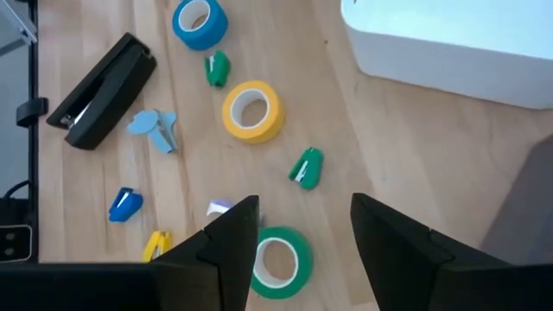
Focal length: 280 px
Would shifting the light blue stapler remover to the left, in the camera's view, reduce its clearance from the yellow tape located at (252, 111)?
no

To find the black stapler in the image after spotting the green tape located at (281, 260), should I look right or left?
left

